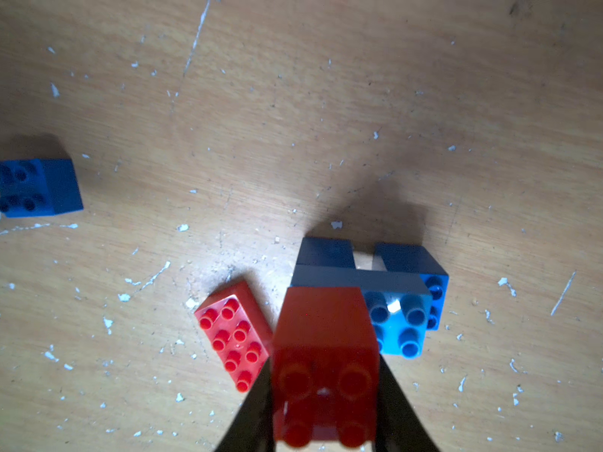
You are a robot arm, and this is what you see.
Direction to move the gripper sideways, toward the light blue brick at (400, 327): right.
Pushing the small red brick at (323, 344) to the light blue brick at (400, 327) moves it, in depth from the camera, farther
